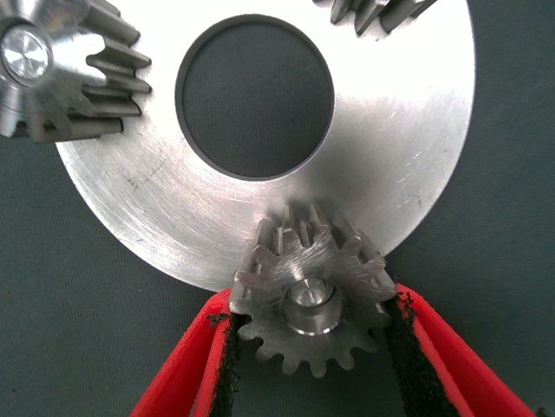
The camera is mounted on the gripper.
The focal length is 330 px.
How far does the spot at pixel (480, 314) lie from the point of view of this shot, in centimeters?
Roughly 13.2cm.

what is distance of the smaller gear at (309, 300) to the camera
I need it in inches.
About 3.4in.

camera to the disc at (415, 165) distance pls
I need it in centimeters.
Around 11.1cm.

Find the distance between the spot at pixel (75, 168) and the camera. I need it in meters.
Looks like 0.113m.

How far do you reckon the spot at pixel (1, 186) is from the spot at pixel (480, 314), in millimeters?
Somewhere around 192mm.

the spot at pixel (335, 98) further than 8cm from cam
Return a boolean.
True

